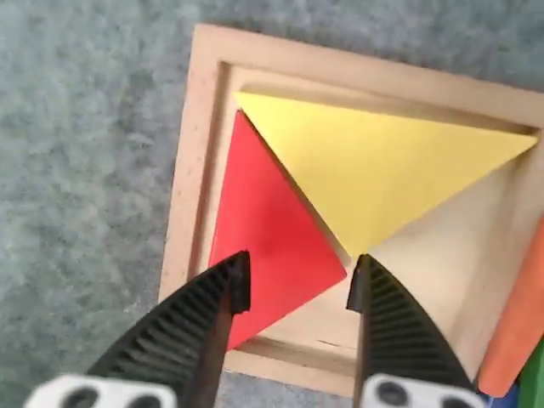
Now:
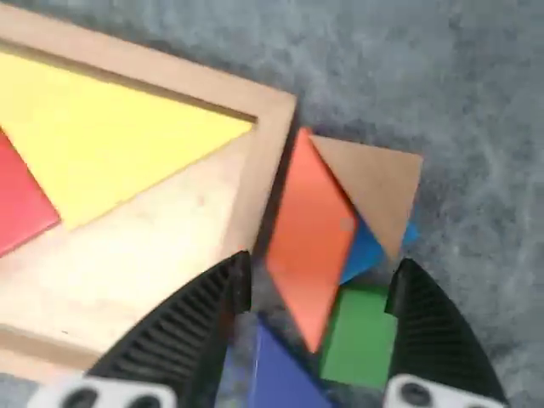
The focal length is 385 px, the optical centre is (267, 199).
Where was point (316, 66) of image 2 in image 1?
out of view
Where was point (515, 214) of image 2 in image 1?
out of view
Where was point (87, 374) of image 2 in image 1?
on the gripper
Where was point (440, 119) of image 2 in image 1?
out of view
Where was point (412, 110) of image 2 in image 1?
out of view
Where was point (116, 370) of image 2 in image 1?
on the gripper
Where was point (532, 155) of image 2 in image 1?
out of view
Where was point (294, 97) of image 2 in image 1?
out of view
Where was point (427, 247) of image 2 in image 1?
out of view
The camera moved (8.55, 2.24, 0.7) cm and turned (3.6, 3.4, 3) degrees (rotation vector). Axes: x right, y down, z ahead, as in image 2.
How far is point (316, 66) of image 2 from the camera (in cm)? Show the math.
Same point in image 1: out of view, so can't triangulate
Depth ≈ 12.7 cm
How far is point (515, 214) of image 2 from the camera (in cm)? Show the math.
Same point in image 1: out of view, so can't triangulate
Depth ≈ 13.4 cm
